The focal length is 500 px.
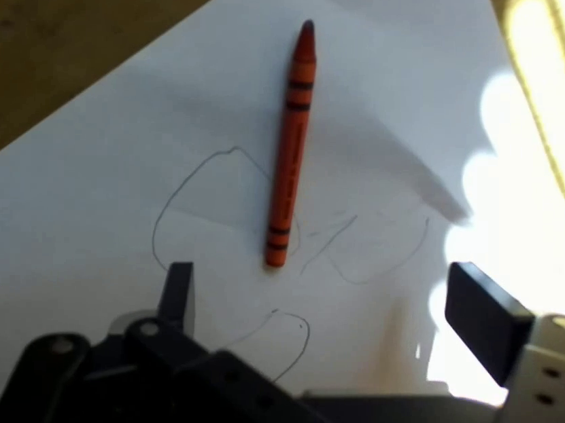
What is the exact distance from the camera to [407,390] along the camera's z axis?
0.766 feet

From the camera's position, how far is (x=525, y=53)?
0.167 metres

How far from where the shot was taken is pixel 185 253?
186 mm

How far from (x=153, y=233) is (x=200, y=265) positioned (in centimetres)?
2.2

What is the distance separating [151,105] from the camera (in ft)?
0.519

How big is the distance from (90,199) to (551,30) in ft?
0.522

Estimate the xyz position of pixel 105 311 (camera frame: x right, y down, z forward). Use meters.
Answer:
(-0.072, 0.040, 0.195)

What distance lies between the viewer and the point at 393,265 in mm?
200

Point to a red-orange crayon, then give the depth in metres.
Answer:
(289, 153), 0.168 metres

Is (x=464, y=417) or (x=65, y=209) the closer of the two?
(x=464, y=417)

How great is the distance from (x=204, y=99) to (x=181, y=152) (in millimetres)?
20

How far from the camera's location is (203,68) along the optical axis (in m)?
0.155

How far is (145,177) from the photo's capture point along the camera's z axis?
170mm

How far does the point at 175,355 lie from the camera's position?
0.103m

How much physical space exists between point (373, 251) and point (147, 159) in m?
0.092

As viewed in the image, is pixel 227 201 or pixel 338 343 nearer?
pixel 227 201

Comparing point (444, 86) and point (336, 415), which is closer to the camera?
point (336, 415)

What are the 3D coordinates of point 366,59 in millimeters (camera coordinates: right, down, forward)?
(26, -48, 161)
